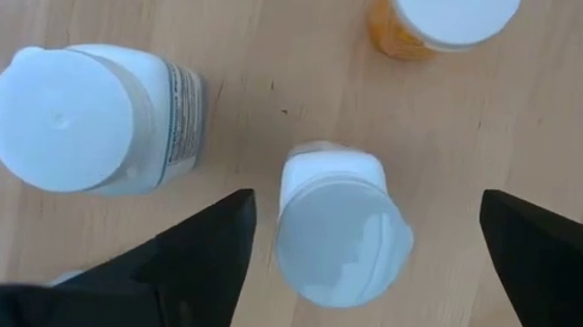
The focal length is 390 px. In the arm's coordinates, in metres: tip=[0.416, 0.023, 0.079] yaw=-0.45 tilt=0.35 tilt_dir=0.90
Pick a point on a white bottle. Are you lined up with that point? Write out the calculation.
White bottle: at (95, 106)
Spot straight below the gripper: (366, 218)
Offset right in the image ≈ -0.073 m
Offset up in the image ≈ 0.031 m
Image right, in the arm's axes = (cos(yaw), sin(yaw)) = (cos(-0.45), sin(-0.45)) = (0.900, -0.435)
Image up, in the arm's axes = (-sin(yaw), cos(yaw)) = (0.435, 0.900)
Move = offset right · image right + offset up · image up = -0.073 · (0.900, -0.435) + 0.031 · (0.435, 0.900) = (-0.052, 0.060) m
Goal = tip + move = (0.416, 0.023) + (-0.052, 0.060) = (0.364, 0.083) m
Distance to move = √((-0.052)² + 0.060²) = 0.079 m
Lined up (within 0.02 m)? 0.079 ≥ 0.02, so no
